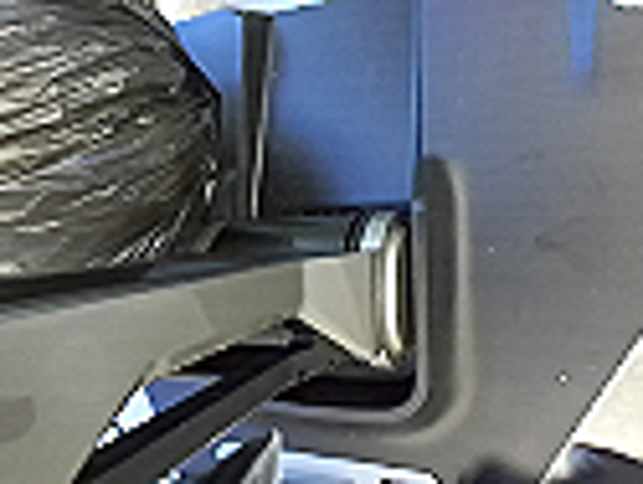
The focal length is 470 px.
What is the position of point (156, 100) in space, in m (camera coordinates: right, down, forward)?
(-0.110, -0.095, 0.323)

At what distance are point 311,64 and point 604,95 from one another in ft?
0.946

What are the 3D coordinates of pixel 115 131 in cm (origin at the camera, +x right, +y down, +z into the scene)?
(-12.8, -7.0, 30.3)

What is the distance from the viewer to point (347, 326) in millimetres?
300

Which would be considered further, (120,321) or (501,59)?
(501,59)

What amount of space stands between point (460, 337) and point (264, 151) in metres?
0.286

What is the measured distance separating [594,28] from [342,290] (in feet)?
0.948

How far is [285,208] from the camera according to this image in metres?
0.494

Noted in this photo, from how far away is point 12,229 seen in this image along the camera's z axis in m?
0.270

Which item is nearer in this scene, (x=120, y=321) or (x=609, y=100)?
(x=120, y=321)

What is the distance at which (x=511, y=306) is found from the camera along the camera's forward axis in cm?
35.5

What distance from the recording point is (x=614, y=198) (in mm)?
338

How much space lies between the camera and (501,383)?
351mm

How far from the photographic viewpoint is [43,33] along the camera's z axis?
275mm

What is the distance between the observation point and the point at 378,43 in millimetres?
465

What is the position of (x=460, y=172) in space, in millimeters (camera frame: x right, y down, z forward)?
(116, -58, 379)

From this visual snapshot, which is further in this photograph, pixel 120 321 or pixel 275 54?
pixel 275 54

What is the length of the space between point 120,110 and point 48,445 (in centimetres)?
21.5

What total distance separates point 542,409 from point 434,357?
0.088 m

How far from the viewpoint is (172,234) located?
14.10 inches

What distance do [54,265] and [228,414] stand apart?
0.471 ft

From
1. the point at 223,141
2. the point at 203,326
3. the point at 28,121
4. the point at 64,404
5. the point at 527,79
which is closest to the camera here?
the point at 64,404

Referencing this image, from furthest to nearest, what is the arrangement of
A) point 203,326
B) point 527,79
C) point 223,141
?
1. point 223,141
2. point 527,79
3. point 203,326
